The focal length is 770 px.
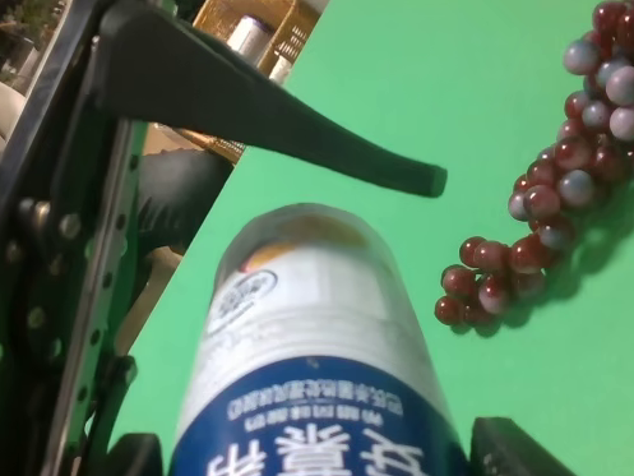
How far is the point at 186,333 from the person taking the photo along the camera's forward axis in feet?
2.24

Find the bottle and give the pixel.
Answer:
[314, 373]

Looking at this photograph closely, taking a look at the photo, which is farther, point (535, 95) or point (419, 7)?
point (419, 7)

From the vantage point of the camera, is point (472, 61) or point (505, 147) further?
point (472, 61)

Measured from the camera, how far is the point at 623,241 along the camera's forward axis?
405mm

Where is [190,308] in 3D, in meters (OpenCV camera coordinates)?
(-0.116, 0.064, 0.701)

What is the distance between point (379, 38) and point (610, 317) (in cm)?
35.8

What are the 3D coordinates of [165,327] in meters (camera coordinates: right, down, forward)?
(-0.143, 0.084, 0.719)

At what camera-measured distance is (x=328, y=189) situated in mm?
617

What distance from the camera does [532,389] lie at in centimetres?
40.1

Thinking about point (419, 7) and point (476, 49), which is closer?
point (476, 49)

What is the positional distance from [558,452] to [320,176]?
322mm

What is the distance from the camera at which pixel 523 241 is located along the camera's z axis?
0.41 m

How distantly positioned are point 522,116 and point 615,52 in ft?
0.34

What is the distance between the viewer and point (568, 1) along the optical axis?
0.52 m

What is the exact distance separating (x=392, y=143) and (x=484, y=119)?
8.4cm

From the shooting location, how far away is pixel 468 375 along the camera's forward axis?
433mm

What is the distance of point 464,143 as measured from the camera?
0.52m
